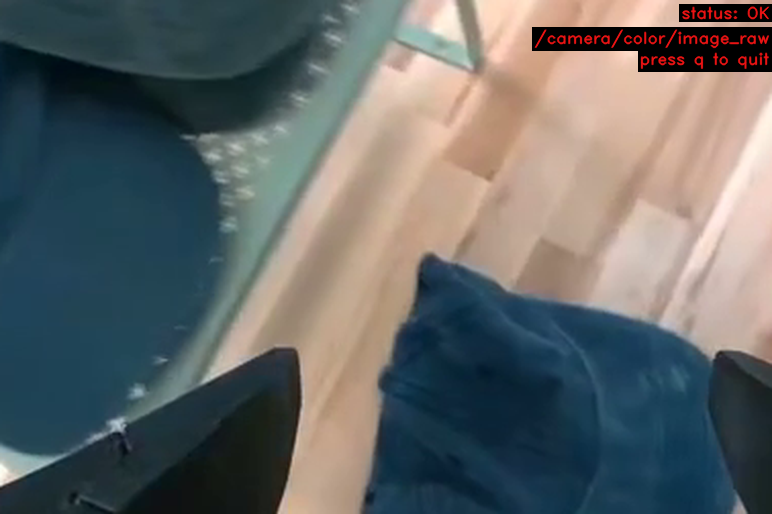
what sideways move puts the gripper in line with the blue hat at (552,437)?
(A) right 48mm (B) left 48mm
A
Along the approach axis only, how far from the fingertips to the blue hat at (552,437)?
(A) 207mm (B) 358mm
A
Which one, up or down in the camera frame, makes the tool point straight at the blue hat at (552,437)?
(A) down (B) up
A
